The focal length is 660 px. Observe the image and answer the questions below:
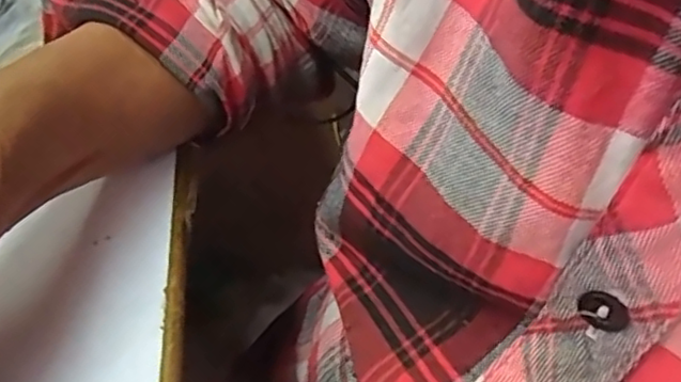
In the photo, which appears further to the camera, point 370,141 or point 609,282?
point 370,141

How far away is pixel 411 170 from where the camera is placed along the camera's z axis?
20.6 centimetres

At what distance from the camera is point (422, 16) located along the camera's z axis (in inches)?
7.64

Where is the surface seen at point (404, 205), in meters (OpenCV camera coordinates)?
(0.019, 0.004, 0.208)

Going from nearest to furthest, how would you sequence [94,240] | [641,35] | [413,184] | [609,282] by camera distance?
[641,35] → [609,282] → [413,184] → [94,240]

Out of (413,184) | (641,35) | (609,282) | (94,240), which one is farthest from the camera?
(94,240)

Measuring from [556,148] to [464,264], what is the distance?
0.172ft

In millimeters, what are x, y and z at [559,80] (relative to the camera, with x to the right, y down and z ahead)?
(49, -26, 153)

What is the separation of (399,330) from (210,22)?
149 millimetres

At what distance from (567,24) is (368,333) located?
0.421 ft

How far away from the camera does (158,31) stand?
0.872 ft

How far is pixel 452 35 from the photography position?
192mm

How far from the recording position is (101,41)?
253mm

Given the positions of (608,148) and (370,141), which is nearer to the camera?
(608,148)

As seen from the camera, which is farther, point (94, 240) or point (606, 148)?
point (94, 240)

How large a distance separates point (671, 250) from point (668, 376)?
1.46 inches

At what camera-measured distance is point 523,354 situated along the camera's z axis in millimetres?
195

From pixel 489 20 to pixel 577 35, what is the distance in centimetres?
3.5

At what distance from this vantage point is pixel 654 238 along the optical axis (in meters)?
0.155

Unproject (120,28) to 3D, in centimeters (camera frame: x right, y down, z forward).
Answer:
(-9.0, -6.6, 25.9)

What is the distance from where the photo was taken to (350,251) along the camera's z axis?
0.844 feet

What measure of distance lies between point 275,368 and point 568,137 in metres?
0.284

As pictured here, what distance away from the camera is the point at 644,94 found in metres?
0.149
